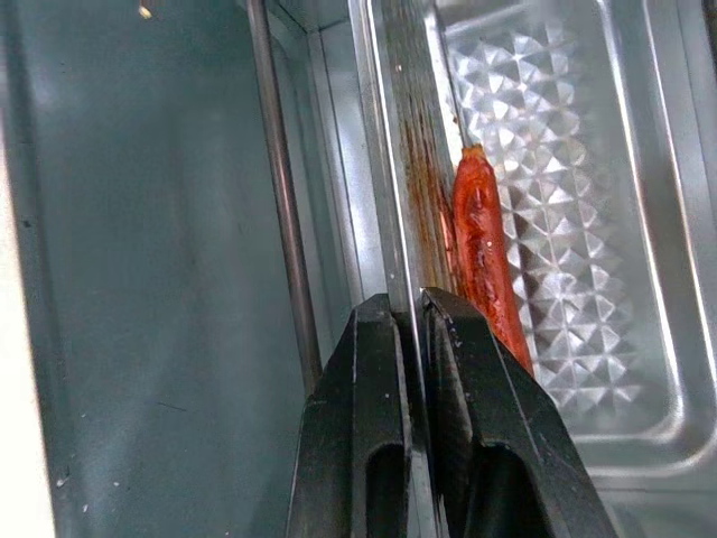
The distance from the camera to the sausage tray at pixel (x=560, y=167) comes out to eight inches.
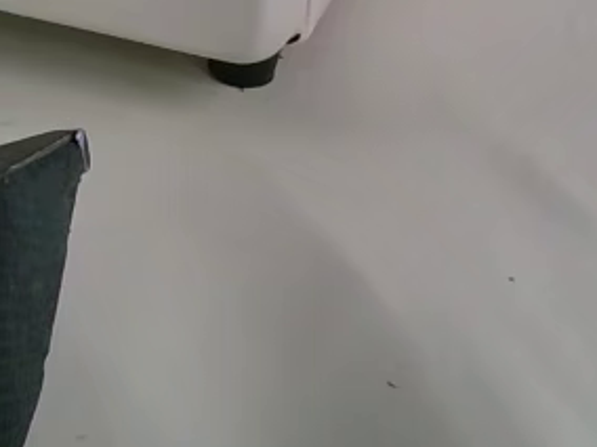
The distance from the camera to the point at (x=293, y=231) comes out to seven inches.
